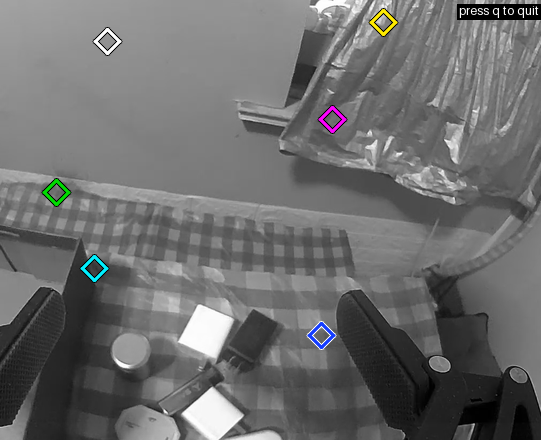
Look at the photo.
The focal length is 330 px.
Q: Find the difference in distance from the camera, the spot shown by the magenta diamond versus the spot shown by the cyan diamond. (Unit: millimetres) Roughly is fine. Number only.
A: 288
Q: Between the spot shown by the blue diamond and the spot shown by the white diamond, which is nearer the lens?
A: spot shown by the blue diamond
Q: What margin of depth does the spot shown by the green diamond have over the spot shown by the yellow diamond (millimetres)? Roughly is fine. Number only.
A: 307
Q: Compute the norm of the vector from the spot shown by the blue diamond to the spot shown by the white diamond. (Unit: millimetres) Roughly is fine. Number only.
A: 684
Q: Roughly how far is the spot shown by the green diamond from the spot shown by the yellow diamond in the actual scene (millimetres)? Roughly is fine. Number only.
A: 971
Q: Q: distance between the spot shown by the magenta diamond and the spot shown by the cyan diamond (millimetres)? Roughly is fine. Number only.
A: 553
